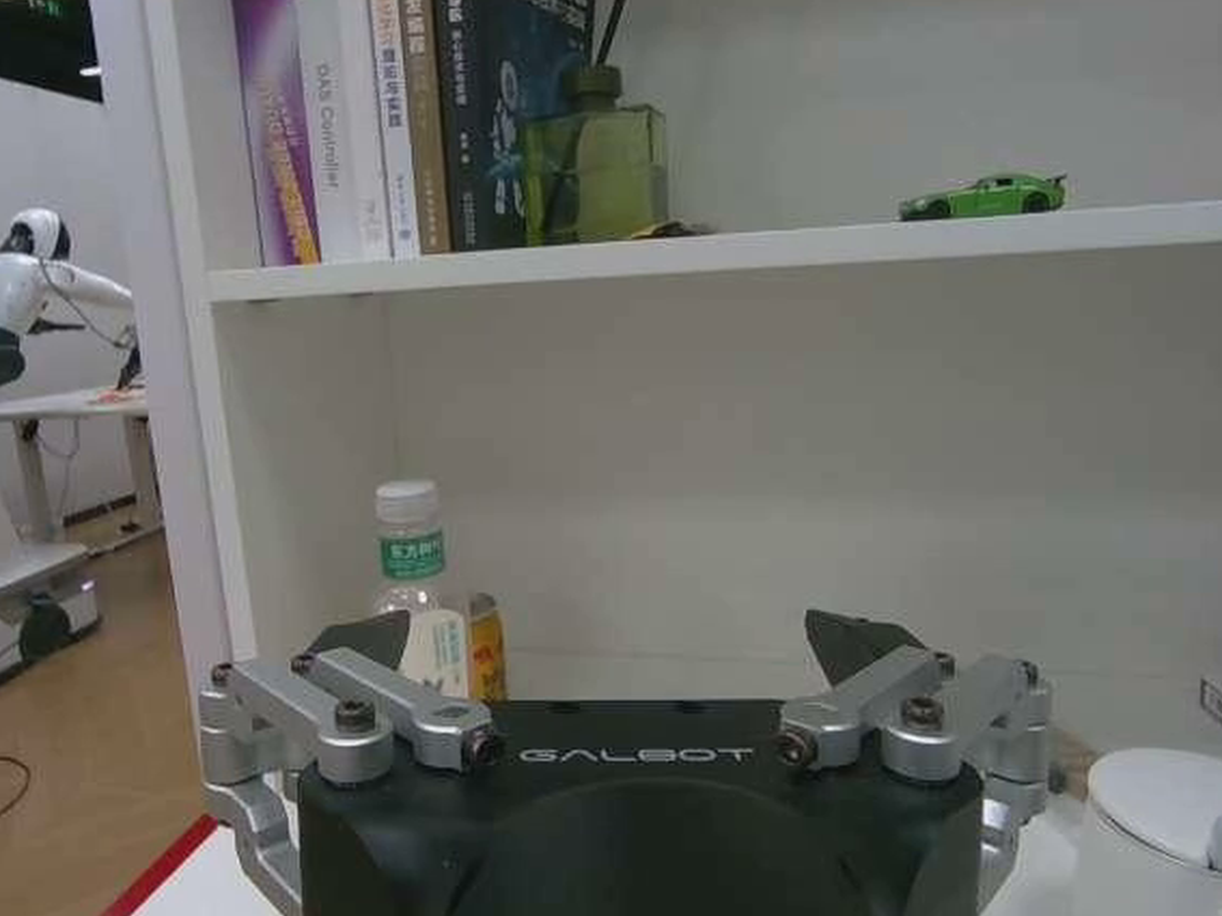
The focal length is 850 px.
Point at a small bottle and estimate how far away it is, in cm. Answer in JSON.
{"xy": [593, 160], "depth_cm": 55.2}
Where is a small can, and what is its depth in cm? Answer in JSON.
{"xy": [488, 634], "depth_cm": 62.5}
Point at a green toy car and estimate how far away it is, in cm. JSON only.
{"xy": [1009, 192], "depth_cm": 44.9}
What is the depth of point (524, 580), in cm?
75.8
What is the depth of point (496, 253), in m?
0.464
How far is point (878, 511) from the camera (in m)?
0.675
